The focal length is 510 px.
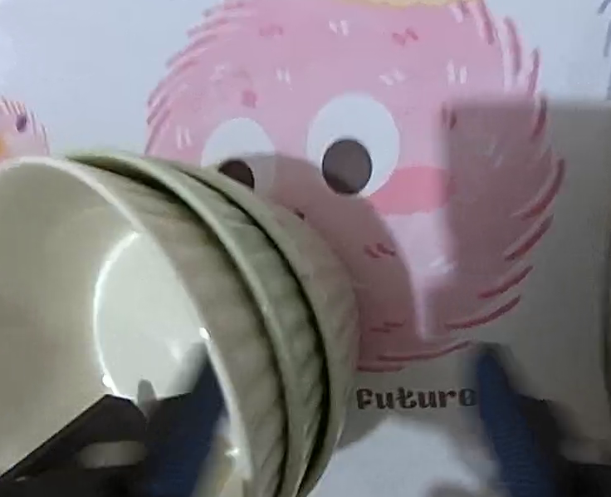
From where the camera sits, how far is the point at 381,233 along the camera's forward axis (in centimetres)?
17.3

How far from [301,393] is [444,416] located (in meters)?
0.083

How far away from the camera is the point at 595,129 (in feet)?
0.462

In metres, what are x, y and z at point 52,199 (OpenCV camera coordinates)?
(-0.071, -0.013, 0.130)

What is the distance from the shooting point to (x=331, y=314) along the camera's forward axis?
0.130 m

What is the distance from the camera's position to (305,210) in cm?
18.3

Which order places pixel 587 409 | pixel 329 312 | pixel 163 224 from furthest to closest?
1. pixel 587 409
2. pixel 329 312
3. pixel 163 224

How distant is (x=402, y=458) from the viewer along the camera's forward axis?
0.583 feet

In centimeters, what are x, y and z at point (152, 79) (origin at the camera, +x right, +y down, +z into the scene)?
(-6.8, -7.3, 20.8)

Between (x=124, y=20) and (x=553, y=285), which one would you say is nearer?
(x=553, y=285)

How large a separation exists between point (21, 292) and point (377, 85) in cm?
13.7

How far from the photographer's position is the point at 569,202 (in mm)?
147

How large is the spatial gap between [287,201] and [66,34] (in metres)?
0.159

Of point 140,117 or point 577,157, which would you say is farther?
point 140,117

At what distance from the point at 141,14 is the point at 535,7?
0.551 ft

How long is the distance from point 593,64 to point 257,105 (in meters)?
0.122

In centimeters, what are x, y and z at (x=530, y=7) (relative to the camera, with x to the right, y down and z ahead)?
(7.4, -8.0, 14.5)

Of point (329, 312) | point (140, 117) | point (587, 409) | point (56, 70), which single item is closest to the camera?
point (329, 312)

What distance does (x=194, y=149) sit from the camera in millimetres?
201

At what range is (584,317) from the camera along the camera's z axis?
0.148 m

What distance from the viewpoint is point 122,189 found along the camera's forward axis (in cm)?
9.7

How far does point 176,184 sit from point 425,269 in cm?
9.4

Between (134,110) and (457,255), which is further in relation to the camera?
(134,110)
